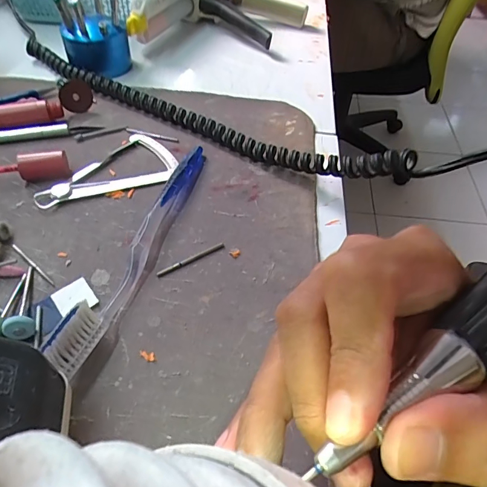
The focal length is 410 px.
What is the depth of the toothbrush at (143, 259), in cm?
23.9
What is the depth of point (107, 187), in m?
0.29
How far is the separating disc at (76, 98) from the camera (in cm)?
33.1
